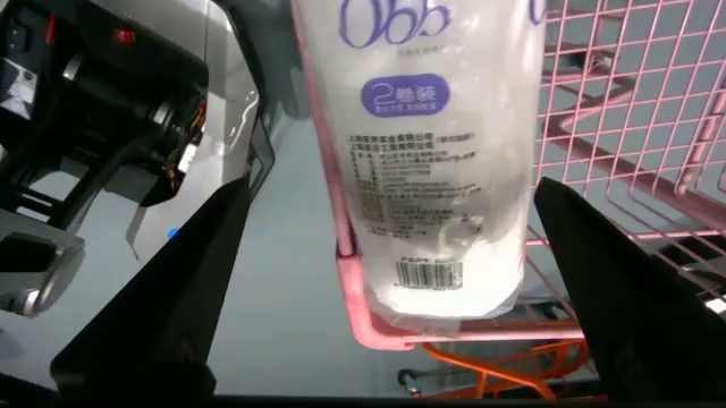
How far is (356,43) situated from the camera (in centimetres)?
10.6

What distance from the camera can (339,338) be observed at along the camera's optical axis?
54.25 inches

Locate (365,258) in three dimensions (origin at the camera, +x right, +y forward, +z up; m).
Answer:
(0.003, 0.166, -0.024)

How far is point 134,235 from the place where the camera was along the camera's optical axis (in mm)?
743

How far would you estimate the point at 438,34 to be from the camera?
10.1 cm

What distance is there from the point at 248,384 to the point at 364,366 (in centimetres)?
48.3

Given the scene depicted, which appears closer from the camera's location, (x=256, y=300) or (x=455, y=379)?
(x=256, y=300)

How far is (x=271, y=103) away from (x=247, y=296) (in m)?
0.660

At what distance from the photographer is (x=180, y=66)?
1.846 feet

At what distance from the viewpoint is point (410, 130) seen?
117 mm

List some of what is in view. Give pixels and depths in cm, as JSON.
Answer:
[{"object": "white paper pack", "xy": [431, 170], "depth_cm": 12.5}]

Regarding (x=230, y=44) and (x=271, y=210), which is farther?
(x=271, y=210)

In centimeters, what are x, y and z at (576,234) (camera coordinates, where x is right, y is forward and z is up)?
(5.9, 10.1, -0.8)

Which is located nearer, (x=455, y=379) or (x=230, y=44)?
(x=230, y=44)

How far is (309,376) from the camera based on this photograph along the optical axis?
60.22 inches

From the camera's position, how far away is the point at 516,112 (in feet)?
0.390

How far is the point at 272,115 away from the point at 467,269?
2.386 ft

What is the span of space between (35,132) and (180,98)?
0.712 ft
